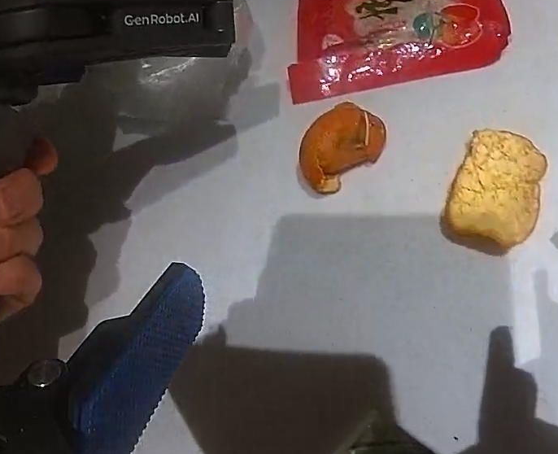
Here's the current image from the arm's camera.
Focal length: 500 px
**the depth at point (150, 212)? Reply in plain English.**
The z-distance from the camera to point (150, 212) is 25.3 cm.

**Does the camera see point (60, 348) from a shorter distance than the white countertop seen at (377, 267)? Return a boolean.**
False

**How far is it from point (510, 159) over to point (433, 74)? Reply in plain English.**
The real-world distance between point (510, 159) and point (433, 74) is approximately 6.8 cm.

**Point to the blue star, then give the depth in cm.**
There isn't a blue star in this view.

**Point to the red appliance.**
There isn't a red appliance in this view.

